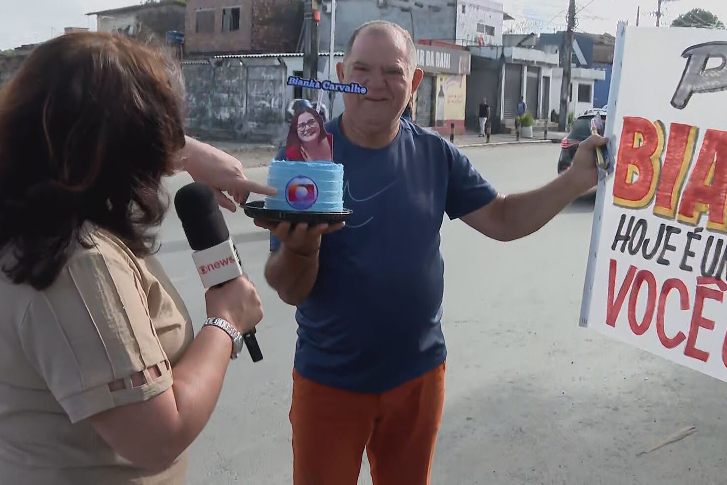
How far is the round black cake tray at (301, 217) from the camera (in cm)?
180.5
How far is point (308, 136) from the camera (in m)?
1.926
